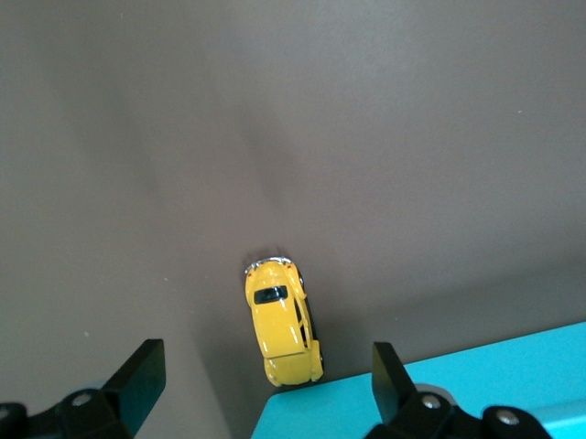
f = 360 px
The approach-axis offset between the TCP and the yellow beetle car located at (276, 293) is 4.0 in.
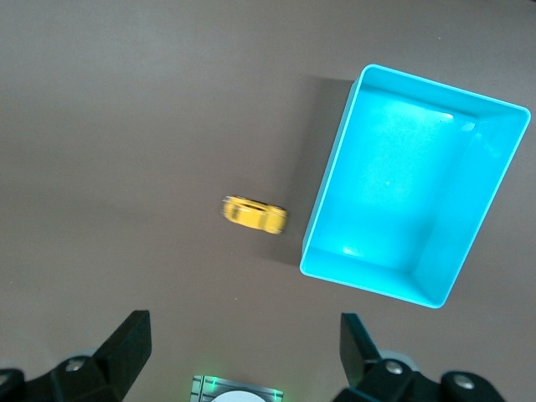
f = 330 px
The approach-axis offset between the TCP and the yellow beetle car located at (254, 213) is 15.6 in.
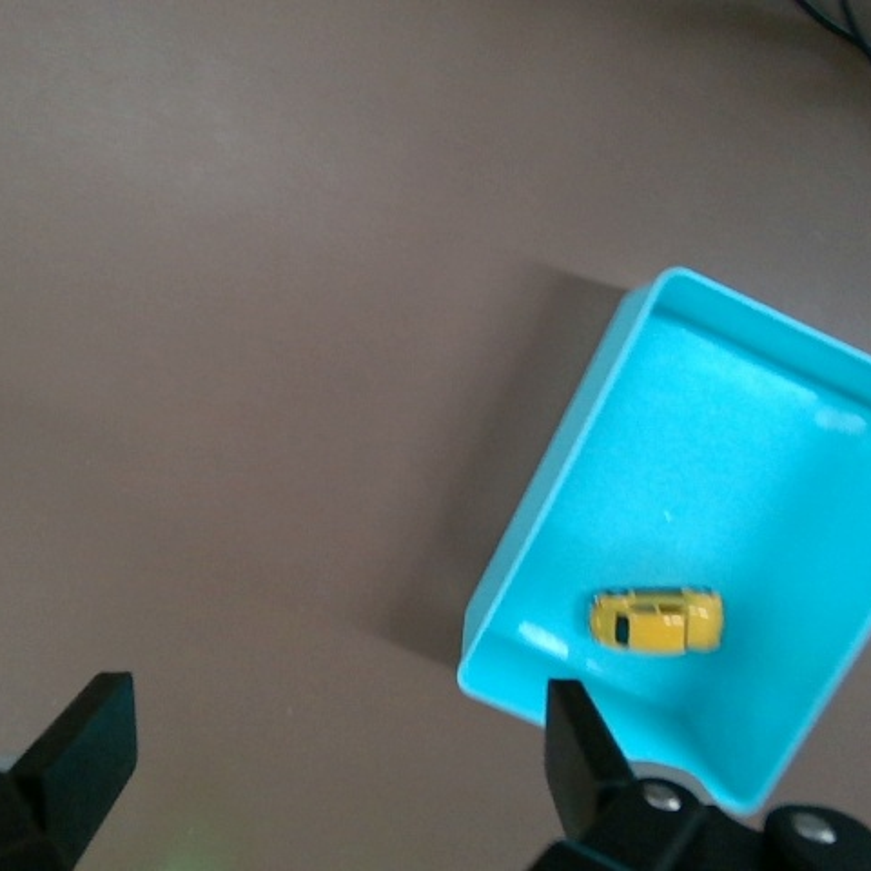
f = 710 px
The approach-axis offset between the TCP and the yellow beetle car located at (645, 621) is 14.3 in.
